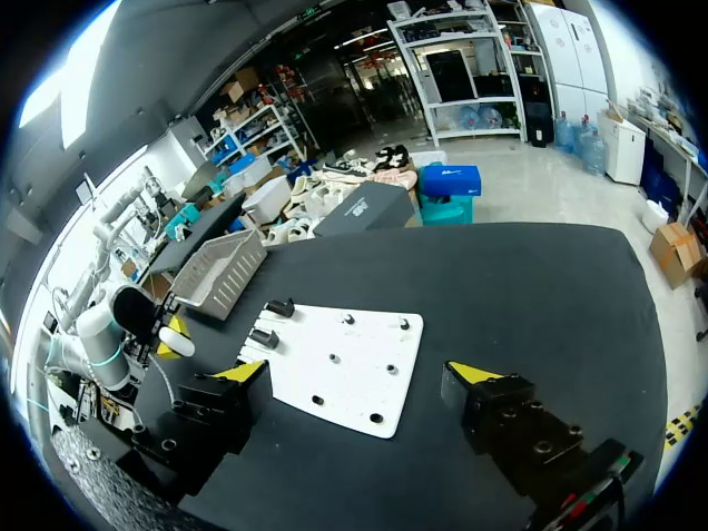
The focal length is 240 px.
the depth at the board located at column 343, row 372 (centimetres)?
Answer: Depth: 27.3 centimetres.
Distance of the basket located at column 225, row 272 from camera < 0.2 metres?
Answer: Nope.
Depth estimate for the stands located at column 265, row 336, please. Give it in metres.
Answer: The camera is 0.339 metres from the stands located at column 265, row 336.
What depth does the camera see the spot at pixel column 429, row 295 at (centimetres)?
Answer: Around 31.3 centimetres.
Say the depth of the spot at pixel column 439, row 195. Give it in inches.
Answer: Somewhere near 47.8 inches.
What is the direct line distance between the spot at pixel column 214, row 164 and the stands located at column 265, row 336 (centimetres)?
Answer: About 501.6 centimetres, straight-line.
